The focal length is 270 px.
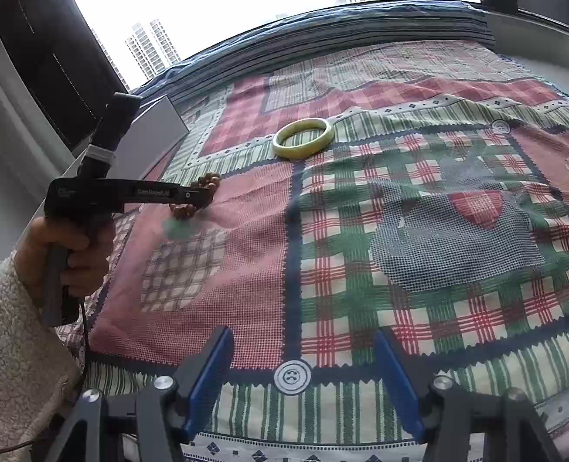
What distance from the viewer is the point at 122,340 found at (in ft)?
0.671

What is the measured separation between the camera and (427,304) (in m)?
0.144

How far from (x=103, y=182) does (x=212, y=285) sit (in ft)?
0.403

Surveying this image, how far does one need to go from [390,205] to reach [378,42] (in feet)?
1.798

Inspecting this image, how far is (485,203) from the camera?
162 millimetres

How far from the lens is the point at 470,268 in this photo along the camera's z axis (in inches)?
5.66

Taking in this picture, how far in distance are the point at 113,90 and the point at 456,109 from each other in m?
1.059

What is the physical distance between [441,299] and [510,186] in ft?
0.417

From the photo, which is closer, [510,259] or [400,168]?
[510,259]

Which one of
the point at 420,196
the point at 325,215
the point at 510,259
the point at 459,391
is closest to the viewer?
the point at 459,391

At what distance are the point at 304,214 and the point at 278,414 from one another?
0.156 metres

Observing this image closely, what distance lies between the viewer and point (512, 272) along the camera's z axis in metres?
0.127

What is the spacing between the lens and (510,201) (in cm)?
15.4

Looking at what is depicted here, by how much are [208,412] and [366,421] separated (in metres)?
0.088

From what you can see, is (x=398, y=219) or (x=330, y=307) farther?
(x=398, y=219)

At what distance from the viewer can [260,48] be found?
0.564 m

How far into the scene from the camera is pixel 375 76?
0.397 meters

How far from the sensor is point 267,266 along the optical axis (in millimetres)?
206

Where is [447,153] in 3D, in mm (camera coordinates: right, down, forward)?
(159, -81, 223)

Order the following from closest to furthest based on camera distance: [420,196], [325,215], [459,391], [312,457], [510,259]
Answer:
[459,391] → [312,457] → [510,259] → [420,196] → [325,215]

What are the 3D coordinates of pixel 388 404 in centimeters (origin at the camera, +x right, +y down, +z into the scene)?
(5.4, 9.1, 11.2)

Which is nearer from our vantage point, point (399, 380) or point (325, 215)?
point (399, 380)

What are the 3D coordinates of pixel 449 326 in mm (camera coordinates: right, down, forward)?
(97, 55, 129)
